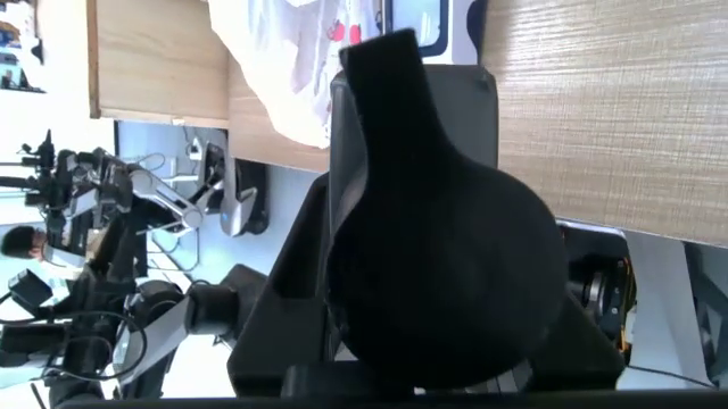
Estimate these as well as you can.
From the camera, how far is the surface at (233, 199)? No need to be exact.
1.95 metres
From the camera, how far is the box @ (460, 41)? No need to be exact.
0.37 metres
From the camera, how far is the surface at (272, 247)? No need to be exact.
2.09 metres
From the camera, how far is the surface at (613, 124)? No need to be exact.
0.32 metres
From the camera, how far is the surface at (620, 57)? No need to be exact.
0.31 metres
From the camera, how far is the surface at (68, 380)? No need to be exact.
0.49 metres
